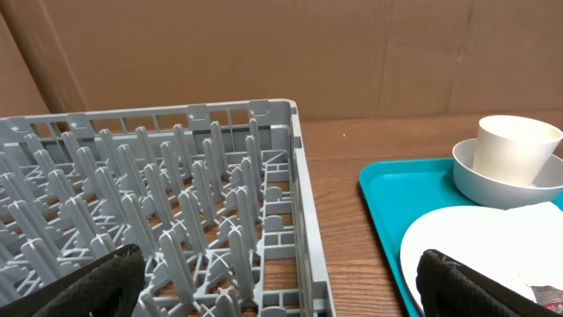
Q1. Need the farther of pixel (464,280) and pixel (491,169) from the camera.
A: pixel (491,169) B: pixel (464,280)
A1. A

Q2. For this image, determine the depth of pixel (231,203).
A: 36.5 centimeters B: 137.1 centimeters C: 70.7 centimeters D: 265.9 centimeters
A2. A

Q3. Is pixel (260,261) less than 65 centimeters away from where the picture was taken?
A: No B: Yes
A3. B

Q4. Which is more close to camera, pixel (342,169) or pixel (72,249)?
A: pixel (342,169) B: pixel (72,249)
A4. B

